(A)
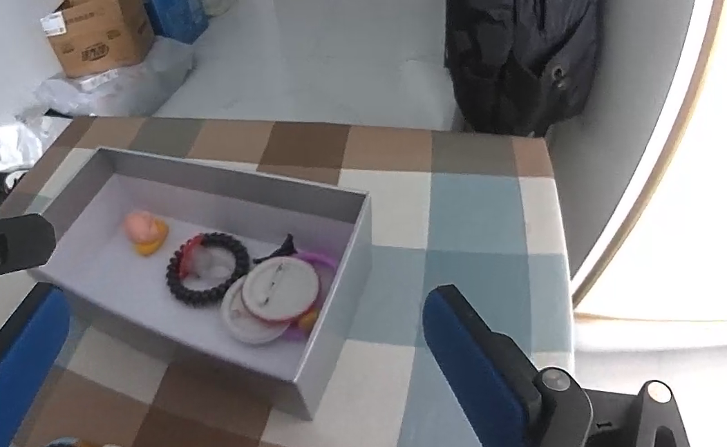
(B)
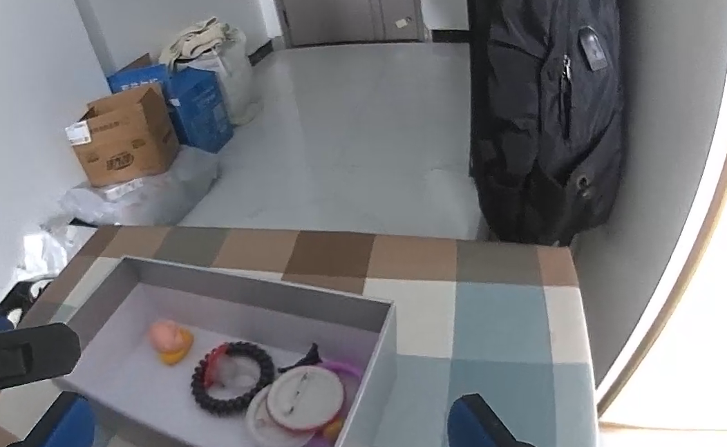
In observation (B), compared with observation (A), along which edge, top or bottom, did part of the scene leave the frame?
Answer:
Bottom
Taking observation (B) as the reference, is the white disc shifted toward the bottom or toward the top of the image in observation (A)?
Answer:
Toward the top
